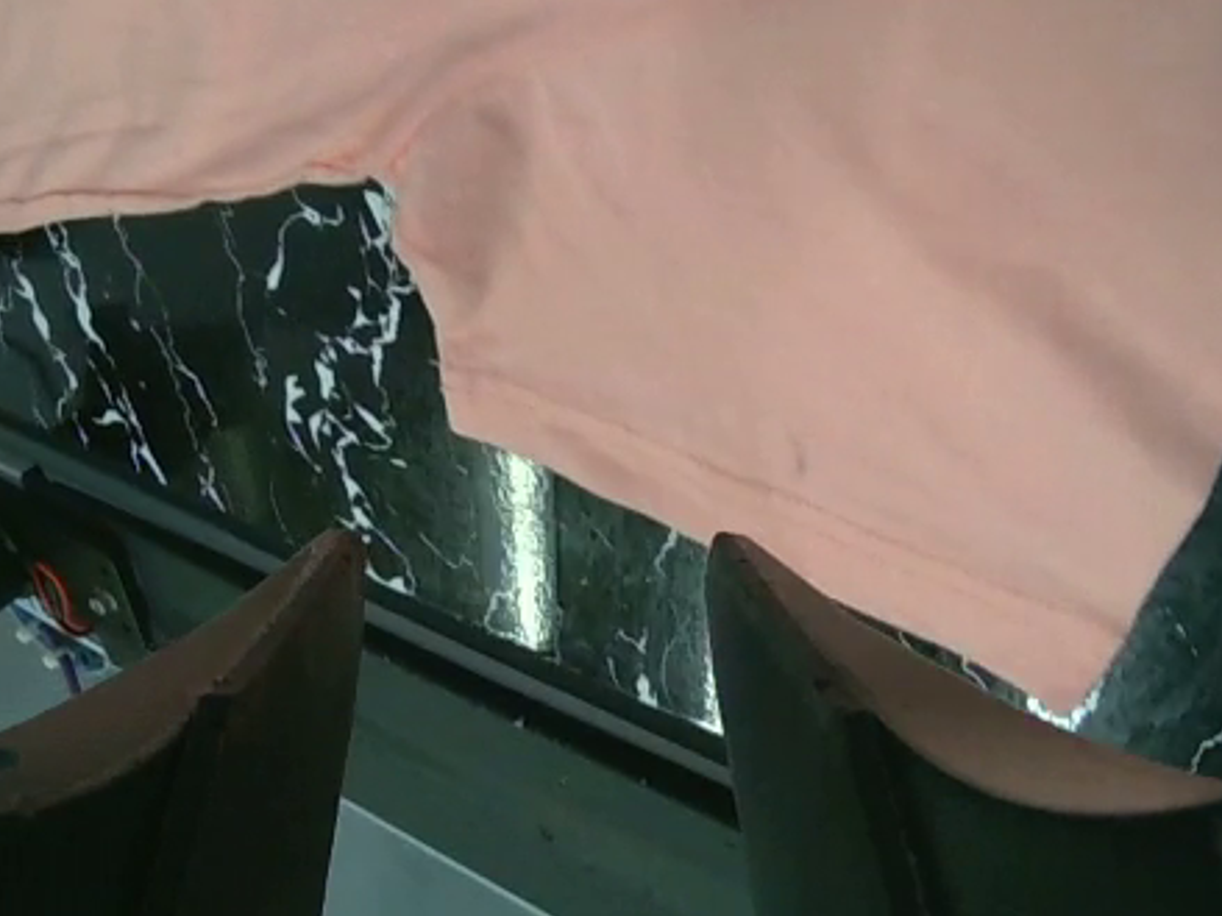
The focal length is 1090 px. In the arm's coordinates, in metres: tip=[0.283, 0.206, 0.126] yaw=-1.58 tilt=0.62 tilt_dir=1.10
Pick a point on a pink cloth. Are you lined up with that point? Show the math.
Pink cloth: at (883, 121)
Spot straight below the gripper: (833, 237)
Error right in the image ≈ 0.007 m
Error up in the image ≈ 0.026 m
Image right, in the arm's axes = (cos(yaw), sin(yaw)) = (cos(-1.58), sin(-1.58)) = (-0.009, -1.000)
Image up, in the arm's axes = (-sin(yaw), cos(yaw)) = (1.000, -0.009)
Move = error right * image right + error up * image up = 0.007 * (-0.009, -1.000) + 0.026 * (1.000, -0.009) = (0.026, -0.007) m
Goal = tip + move = (0.283, 0.206) + (0.026, -0.007) = (0.309, 0.199) m
Length of the move = sqrt(0.026^2 + (-0.007)^2) = 0.027 m
Lined up (within 0.02 m)? 0.027 >= 0.02, so no
